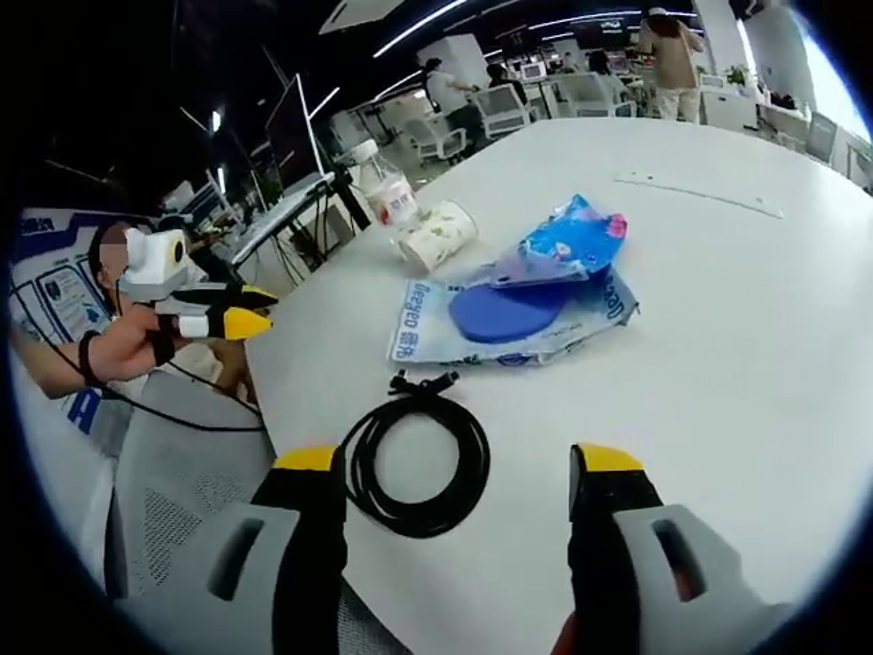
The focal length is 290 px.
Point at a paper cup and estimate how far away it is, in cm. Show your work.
Pixel: (446, 228)
Edge pixels: (423, 219), (451, 254)
Size in the image = sqrt((451 - 423)^2 + (254 - 219)^2) = 45 px
Actual size ≈ 5.4 cm
Depth = focal length * actual size / size in the image = 290 * 5.4 / 45 = 34.8 cm
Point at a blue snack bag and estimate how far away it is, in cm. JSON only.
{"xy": [570, 246], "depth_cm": 24.3}
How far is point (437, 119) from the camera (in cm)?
285.0
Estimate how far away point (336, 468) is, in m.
0.087
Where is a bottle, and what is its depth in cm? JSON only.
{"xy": [386, 187], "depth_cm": 31.9}
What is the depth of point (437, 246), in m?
0.324
